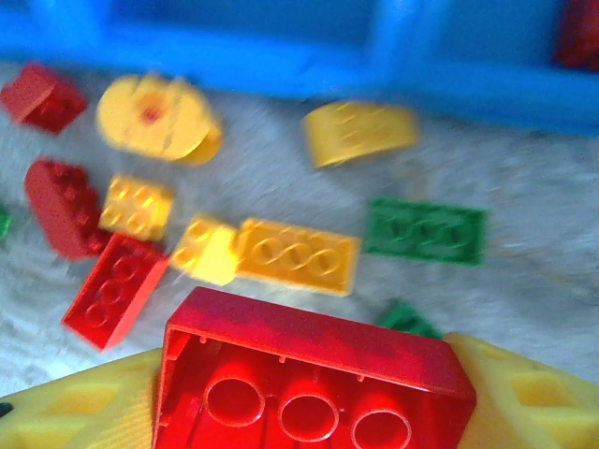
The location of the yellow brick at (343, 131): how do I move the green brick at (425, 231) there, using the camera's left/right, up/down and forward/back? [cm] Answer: left by 4.4, up by 5.6, forward by 0.4
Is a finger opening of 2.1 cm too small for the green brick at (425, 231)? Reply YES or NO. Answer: YES
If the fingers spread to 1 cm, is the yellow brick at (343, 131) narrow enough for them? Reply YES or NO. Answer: NO
